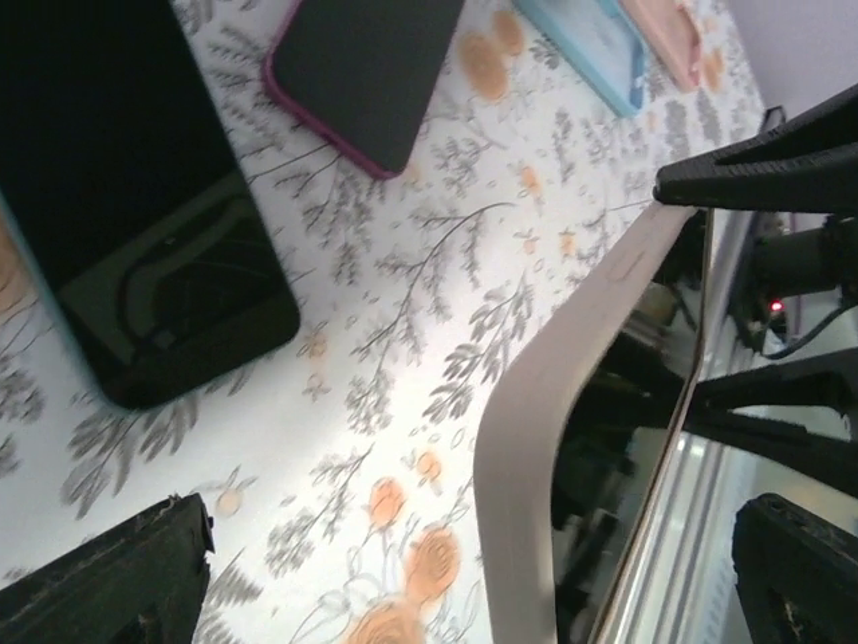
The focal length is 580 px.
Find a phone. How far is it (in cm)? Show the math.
Location: (67, 81)
Edges: (6, 215), (213, 105)
Span in pixels = sqrt((213 - 6)^2 + (215 - 105)^2) = 234 px
Real span ≈ 7.1 cm
Distance from the camera = focal length * real span / span in pixels = 580 * 7.1 / 234 = 17.6 cm
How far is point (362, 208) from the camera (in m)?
0.246
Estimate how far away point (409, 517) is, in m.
0.242
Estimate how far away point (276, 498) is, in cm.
20.1
